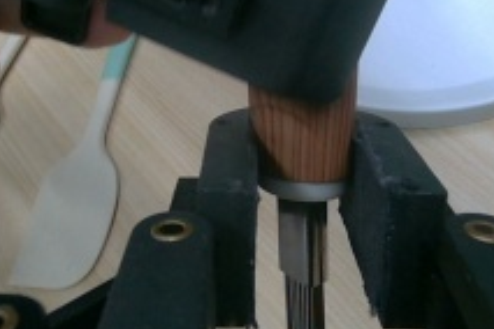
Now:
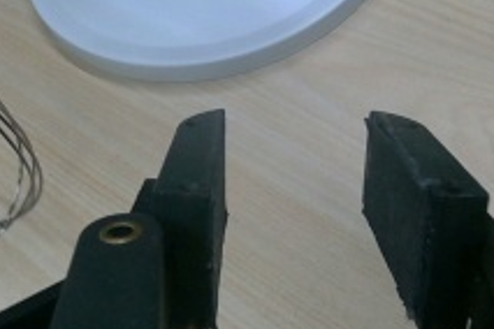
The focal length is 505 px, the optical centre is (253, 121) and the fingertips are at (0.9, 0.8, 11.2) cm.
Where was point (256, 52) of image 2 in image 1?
[459, 109]
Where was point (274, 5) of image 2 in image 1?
[484, 61]
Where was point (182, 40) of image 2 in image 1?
[378, 81]
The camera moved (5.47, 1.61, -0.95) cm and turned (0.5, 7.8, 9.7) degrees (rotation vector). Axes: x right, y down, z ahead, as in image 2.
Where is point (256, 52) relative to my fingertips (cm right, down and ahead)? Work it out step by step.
In image 1: (459, 109)
Lens distortion: small
Without the rotation = (459, 109) rotated by (-0.5, -7.8, -9.7) degrees = (379, 86)
Parallax in x = 379 − 256 = 123 px
Pixels from centre = 379 − 253 = 126 px
Depth = (focal length × move right − pixels from centre × move ahead) / parallax = (505 × 5.47 − 126 × (-0.95)) / 123 = (2762.35 − (-119.7)) / 123 = 2882.05 / 123 = 23.4 cm
Right of the camera = (x − centre x) × depth / focal length = (256 − 253) × 23.4 / 505 = 0.1 cm
Down from the camera = (y − centre y) × depth / focal length = (52 − 121) × 23.4 / 505 = -3.2 cm
From the fingertips = (right, down, depth) − fingertips = (0.1, -3.2, 23.4) − (0.9, 0.8, 11.2) = (-0.8, -4.0, 12.2) cm
If I closed now, would that point be between the fingertips? no
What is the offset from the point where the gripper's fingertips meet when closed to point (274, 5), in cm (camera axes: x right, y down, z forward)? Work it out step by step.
In image 1: (484, 61)
Lens distortion: small
Without the rotation = (484, 61) rotated by (-0.5, -7.8, -9.7) degrees = (393, 38)
Parallax in x = 393 − 274 = 119 px
Pixels from centre = 393 − 253 = 140 px
Depth = (focal length × move right − pixels from centre × move ahead) / parallax = (505 × 5.47 − 140 × (-0.95)) / 119 = (2762.35 − (-133)) / 119 = 2895.35 / 119 = 24.3 cm
Right of the camera = (x − centre x) × depth / focal length = (274 − 253) × 24.3 / 505 = 1.0 cm
Down from the camera = (y − centre y) × depth / focal length = (5 − 121) × 24.3 / 505 = -5.6 cm
From the fingertips = (right, down, depth) − fingertips = (1.0, -5.6, 24.3) − (0.9, 0.8, 11.2) = (0.1, -6.4, 13.1) cm
If I closed now, would that point be between the fingertips? no
